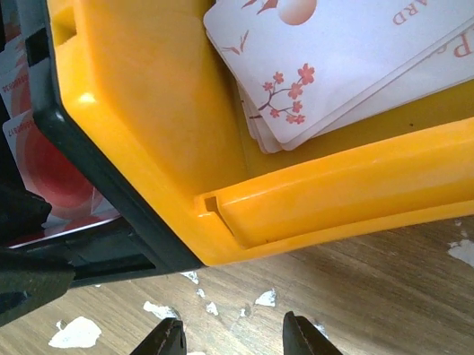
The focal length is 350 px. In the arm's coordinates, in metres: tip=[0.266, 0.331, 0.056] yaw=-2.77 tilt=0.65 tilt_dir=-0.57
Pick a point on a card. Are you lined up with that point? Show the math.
Card: pixel (312, 58)
Going straight down, the gripper lands at: (281, 306)
Gap right in the picture ≈ 0.019 m
Gap up in the picture ≈ 0.084 m
Picture right, in the arm's axes = (cos(yaw), sin(yaw)) = (cos(-2.77), sin(-2.77)) = (-0.932, -0.363)
Picture up, in the arm's axes = (-sin(yaw), cos(yaw)) = (0.363, -0.932)
Move = gap right × picture right + gap up × picture up = 0.019 × (-0.932, -0.363) + 0.084 × (0.363, -0.932) = (0.013, -0.085) m
New position = tip + move = (0.266, 0.331) + (0.013, -0.085) = (0.279, 0.246) m
Length of the move = √(0.013² + (-0.085)²) = 0.086 m
Lined up (within 0.02 m)? 0.086 ≥ 0.02, so no
